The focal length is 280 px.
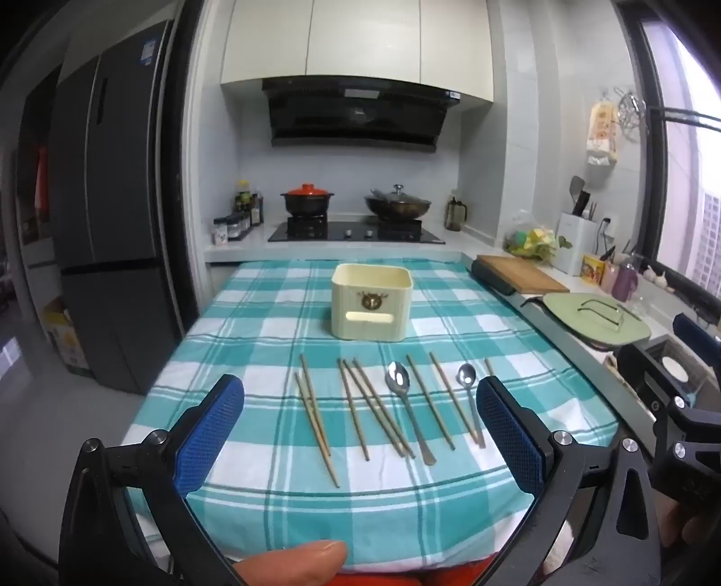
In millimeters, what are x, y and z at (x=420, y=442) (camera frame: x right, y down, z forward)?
(86, 199, 340)

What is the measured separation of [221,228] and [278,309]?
0.54 metres

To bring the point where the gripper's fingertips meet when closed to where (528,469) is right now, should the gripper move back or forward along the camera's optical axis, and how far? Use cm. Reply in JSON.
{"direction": "back", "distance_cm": 6.9}

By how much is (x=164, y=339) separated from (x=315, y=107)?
126.0 cm

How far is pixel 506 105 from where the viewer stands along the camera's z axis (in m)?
0.88

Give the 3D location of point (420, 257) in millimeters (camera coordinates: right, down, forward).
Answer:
(239, -158, 1050)

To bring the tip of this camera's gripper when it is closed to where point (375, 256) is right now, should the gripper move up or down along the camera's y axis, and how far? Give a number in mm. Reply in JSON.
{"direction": "up", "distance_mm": 193}

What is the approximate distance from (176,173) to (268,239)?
464 mm

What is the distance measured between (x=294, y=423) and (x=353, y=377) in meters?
0.14

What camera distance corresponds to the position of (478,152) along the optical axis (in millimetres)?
1197

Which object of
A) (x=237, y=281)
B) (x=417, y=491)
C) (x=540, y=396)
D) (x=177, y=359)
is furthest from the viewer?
(x=237, y=281)

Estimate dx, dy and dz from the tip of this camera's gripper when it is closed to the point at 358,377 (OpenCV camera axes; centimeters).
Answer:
(0.1, 10.2, 33.6)

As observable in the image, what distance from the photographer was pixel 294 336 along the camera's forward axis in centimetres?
57.2

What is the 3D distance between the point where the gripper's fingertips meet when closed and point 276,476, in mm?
255

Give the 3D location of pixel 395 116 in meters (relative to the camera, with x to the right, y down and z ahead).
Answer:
(0.182, -0.892, 1.144)

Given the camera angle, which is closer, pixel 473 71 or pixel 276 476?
pixel 276 476

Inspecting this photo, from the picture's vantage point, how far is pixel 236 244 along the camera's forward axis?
39.94 inches

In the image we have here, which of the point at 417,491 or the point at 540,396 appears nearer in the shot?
the point at 417,491

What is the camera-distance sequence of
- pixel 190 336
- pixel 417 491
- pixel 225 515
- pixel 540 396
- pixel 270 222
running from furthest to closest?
pixel 270 222 > pixel 190 336 > pixel 540 396 > pixel 417 491 > pixel 225 515

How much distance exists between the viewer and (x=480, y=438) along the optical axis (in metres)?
0.34

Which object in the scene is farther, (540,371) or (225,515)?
(540,371)

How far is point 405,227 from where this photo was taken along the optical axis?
1.24 m

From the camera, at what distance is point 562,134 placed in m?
0.78

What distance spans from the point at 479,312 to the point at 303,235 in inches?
30.34

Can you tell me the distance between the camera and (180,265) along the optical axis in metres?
0.88

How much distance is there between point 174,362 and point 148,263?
26.69 inches

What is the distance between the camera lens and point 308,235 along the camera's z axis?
116.5 centimetres
